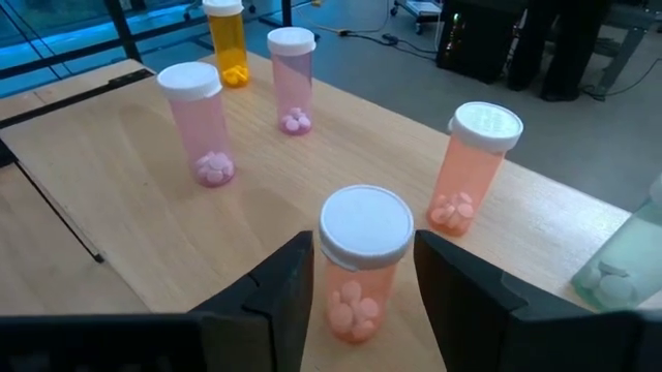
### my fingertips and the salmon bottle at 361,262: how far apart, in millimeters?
22 millimeters.

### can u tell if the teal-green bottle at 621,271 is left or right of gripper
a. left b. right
b. right

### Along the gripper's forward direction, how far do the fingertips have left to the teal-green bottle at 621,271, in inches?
0.6 inches.

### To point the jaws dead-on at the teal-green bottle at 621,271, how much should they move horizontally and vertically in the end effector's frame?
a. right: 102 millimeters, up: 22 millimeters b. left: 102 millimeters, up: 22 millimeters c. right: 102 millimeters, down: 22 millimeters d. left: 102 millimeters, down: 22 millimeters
c. right: 102 millimeters, down: 22 millimeters

